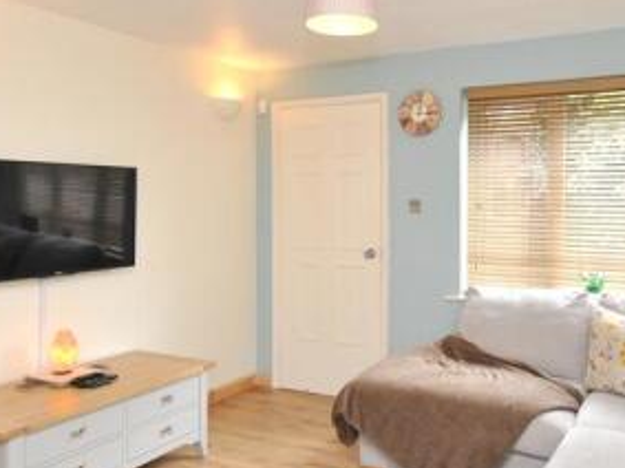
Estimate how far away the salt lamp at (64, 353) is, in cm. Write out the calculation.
Endpoints: (64, 328), (64, 372)
Physical span ≈ 21.3 cm
Apparent span = 372 − 328 = 44 px
Focal length ≈ 600 px
Distance from the camera = focal length × physical span / apparent span = 600 × 21.3 / 44 = 290.5 cm
